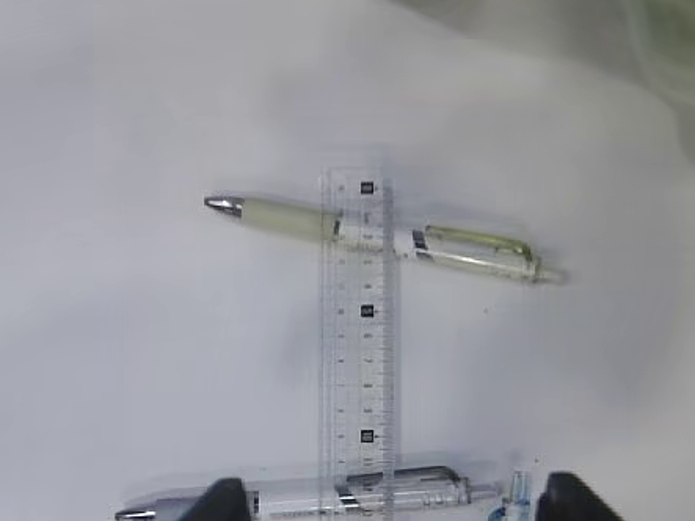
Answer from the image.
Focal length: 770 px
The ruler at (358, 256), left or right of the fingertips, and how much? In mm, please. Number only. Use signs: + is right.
-10
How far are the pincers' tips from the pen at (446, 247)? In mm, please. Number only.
203
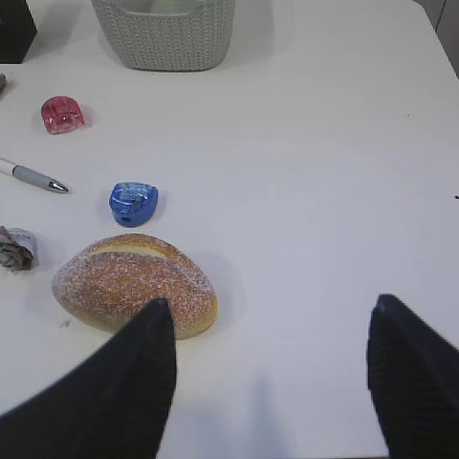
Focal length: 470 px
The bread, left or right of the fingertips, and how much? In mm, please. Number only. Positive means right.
-92
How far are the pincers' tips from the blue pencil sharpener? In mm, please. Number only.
305
